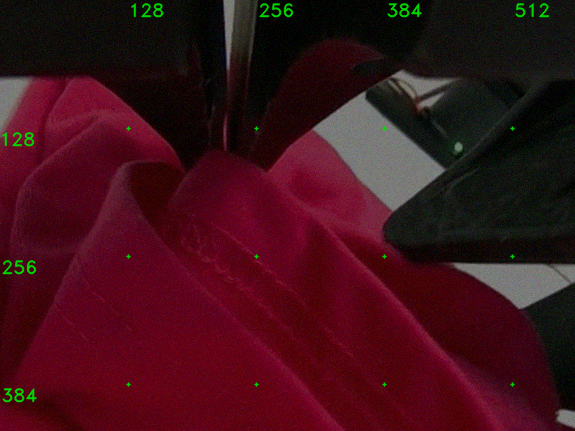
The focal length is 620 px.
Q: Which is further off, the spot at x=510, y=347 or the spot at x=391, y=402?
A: spot at x=510, y=347
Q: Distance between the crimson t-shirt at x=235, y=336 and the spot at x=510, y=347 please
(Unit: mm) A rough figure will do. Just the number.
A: 97
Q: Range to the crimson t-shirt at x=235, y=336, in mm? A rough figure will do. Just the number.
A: 94
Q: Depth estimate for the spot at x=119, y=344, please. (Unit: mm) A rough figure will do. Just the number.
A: 94
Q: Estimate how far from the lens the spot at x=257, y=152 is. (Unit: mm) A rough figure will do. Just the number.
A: 110
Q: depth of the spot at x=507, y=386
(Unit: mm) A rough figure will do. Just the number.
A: 155
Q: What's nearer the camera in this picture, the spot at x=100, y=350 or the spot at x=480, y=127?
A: spot at x=100, y=350
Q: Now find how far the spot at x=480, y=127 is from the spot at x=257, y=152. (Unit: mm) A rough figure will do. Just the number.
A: 468
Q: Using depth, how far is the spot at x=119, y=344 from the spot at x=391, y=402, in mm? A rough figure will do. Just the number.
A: 51
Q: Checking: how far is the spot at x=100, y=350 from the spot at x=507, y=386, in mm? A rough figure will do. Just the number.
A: 105
